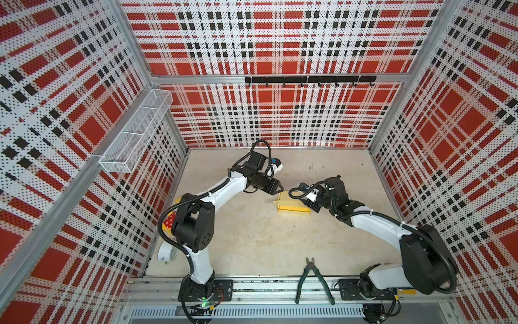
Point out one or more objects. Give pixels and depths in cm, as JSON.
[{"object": "white wire mesh basket", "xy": [138, 130], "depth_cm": 78.1}, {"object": "black hook rail", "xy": [249, 81], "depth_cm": 90.1}, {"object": "green handled pliers", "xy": [310, 265], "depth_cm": 80.3}]
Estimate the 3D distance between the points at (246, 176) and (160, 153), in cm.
62.2
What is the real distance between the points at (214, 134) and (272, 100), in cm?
42.0
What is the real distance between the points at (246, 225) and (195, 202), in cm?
44.4
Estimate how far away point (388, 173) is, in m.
1.123
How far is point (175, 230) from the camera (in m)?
0.509
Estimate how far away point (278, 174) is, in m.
0.832
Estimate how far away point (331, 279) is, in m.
0.784
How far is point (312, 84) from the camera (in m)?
0.961
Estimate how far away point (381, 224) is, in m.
0.530
